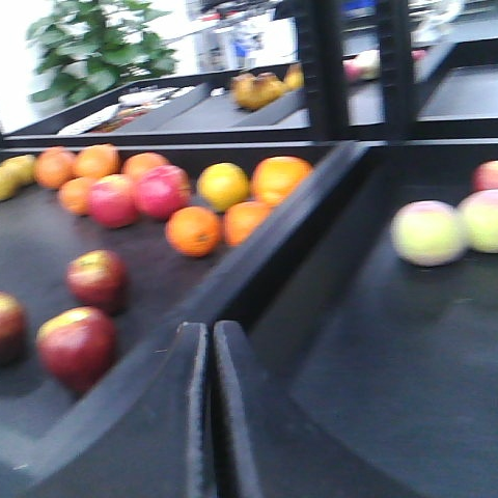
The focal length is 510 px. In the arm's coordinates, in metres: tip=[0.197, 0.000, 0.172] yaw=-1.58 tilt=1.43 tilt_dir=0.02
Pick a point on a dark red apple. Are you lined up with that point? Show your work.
Dark red apple: pixel (76, 342)
Going straight down, the gripper lands: below the image
Gap right in the image ≈ -0.163 m
Gap up in the image ≈ 0.295 m
Image right, in the arm's axes = (cos(yaw), sin(yaw)) = (cos(-1.58), sin(-1.58)) = (-0.009, -1.000)
Image up, in the arm's axes = (-sin(yaw), cos(yaw)) = (1.000, -0.009)
Move = gap right · image right + gap up · image up = -0.163 · (-0.009, -1.000) + 0.295 · (1.000, -0.009) = (0.296, 0.160) m
Goal = tip + move = (0.197, 0.000) + (0.296, 0.160) = (0.493, 0.160) m
Distance to move = √(0.296² + 0.160²) = 0.336 m
Lined up (within 0.02 m)? 0.336 ≥ 0.02, so no
